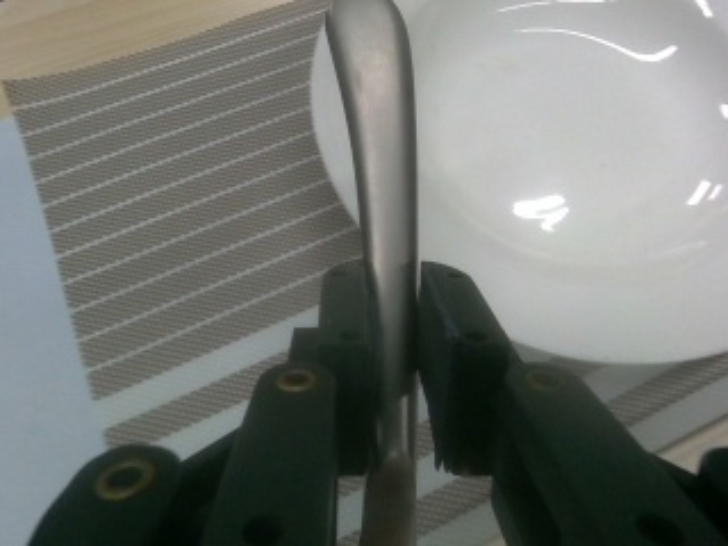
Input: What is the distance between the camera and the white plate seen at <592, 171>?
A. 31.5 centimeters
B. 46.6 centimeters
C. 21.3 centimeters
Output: C
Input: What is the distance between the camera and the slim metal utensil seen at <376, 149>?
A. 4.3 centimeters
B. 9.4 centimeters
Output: B
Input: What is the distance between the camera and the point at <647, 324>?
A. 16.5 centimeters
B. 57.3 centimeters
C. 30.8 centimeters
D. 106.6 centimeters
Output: A
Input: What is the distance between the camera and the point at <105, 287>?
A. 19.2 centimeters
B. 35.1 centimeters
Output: A
